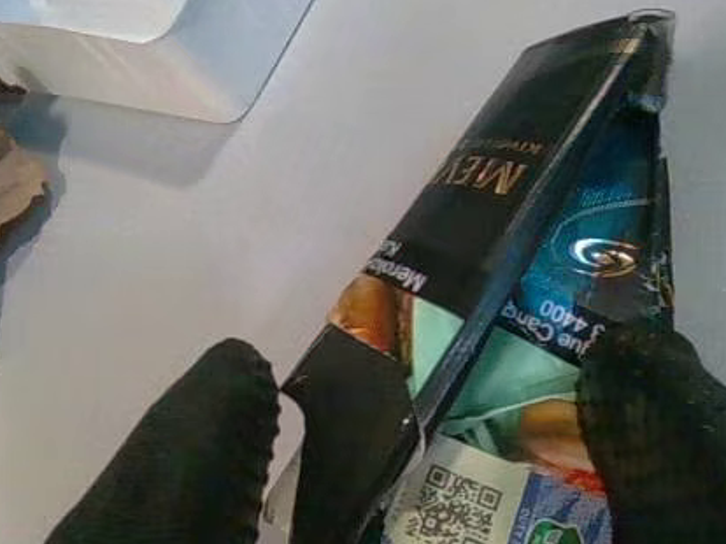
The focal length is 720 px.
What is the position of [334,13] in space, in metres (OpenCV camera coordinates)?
(-0.007, -0.064, 0.181)

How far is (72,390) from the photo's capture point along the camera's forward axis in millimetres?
166

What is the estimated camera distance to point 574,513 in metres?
0.092

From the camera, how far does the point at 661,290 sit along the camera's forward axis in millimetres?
105

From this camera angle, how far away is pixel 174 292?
16.4 centimetres

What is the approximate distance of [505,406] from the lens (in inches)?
3.87

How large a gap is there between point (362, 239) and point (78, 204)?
0.094 m

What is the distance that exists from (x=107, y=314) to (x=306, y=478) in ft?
0.314

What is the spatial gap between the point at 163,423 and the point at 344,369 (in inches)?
1.14

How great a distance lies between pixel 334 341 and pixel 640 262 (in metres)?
0.047

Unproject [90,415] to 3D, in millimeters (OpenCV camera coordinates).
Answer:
(-61, 32, 159)

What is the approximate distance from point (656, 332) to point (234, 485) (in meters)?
0.061

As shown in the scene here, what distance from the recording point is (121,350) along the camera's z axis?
0.537 ft

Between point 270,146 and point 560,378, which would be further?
point 270,146

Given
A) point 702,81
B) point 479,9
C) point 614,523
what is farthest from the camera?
point 479,9

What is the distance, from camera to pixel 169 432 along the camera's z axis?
78 millimetres

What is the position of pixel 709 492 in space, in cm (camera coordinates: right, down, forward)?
(3.4, 2.2, 6.8)

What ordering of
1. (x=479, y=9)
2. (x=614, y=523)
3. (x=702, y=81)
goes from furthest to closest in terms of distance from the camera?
1. (x=479, y=9)
2. (x=702, y=81)
3. (x=614, y=523)

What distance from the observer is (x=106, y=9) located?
0.570 ft

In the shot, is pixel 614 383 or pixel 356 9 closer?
pixel 614 383

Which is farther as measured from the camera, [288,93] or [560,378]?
[288,93]

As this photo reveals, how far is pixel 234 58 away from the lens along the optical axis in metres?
0.170

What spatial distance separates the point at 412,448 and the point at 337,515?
0.041ft
